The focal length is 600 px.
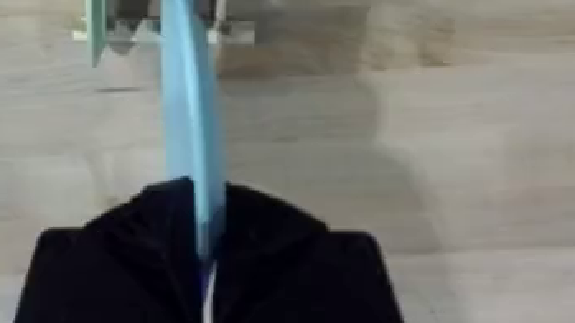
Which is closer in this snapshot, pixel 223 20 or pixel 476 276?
pixel 223 20

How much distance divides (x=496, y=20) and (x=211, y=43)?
197 millimetres

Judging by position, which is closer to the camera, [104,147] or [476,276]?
[104,147]

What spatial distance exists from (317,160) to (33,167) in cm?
21.0

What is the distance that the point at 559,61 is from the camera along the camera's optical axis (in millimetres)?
448

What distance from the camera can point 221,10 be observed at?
1.351 feet

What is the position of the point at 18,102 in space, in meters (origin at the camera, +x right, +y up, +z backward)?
(-0.196, 0.043, -0.419)

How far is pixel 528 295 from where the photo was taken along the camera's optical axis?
1.569 ft

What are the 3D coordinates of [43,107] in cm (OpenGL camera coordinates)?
(-17.8, 3.9, -42.1)

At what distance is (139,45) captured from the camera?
41.9 centimetres

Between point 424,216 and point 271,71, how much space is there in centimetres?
15.5

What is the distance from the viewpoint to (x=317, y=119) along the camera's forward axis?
44.1cm

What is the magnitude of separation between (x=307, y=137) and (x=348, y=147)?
3.0 cm

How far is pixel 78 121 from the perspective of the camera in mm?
425

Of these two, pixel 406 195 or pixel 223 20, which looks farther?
pixel 406 195

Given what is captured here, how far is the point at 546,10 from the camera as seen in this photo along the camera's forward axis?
441mm

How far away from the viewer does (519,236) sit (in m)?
0.470

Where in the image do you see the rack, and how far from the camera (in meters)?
(147, 33), 0.403 meters
